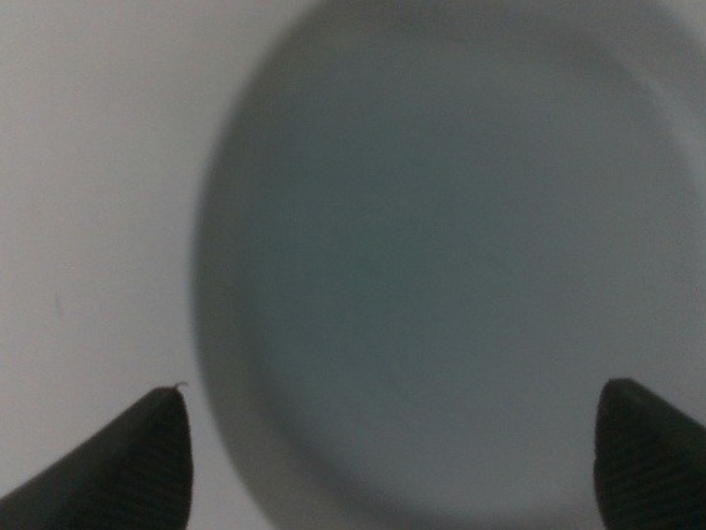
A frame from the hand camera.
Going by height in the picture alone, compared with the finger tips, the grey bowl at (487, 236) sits higher.
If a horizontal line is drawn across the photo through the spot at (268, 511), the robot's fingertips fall above it.
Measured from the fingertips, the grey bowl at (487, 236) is 4 inches away.
